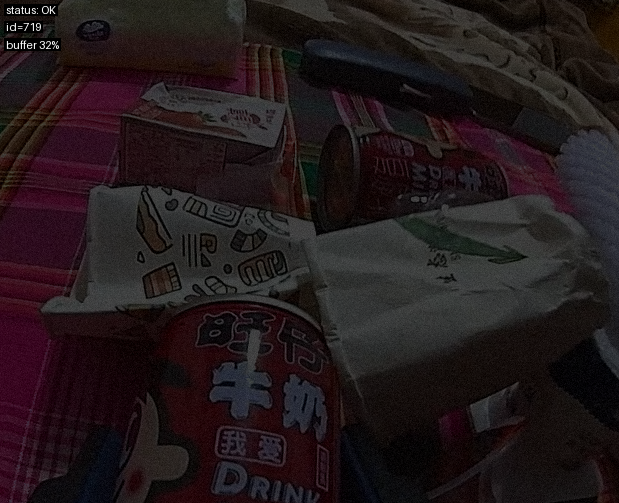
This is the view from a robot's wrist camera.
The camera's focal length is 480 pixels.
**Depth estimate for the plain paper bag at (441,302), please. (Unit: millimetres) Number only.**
116

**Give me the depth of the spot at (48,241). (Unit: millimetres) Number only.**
174

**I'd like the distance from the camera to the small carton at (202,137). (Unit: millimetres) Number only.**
197

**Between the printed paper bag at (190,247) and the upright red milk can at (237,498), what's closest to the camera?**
upright red milk can

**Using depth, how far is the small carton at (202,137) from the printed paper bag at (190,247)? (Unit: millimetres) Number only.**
69

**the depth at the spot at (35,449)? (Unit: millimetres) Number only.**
113

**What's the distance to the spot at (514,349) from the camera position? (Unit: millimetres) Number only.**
114

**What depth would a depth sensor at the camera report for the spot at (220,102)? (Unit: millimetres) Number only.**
228

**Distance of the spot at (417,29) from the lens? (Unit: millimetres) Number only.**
913

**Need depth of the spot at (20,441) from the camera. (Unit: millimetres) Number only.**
113

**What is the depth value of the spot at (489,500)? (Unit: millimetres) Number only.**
114

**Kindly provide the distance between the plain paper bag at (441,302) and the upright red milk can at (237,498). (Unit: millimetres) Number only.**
68

